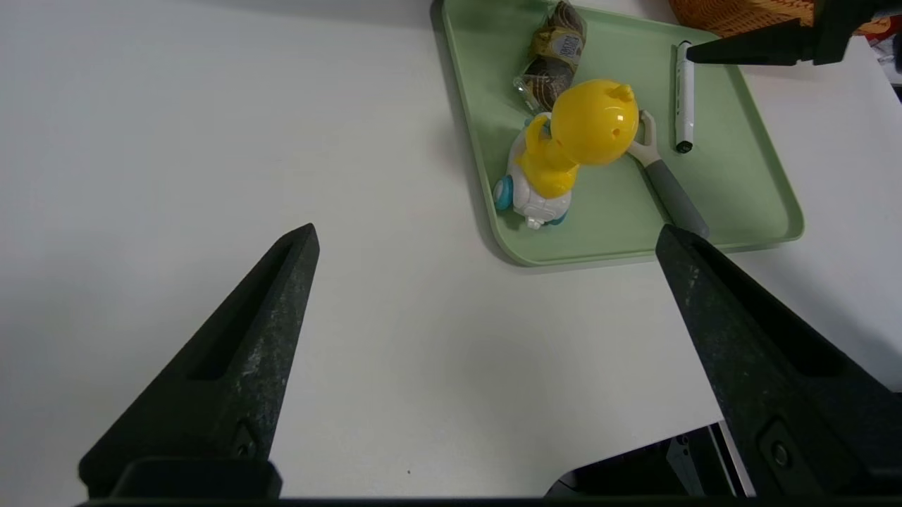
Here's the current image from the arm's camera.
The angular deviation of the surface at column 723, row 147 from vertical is 90°.
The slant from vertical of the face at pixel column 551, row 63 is 72°.
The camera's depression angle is 61°.
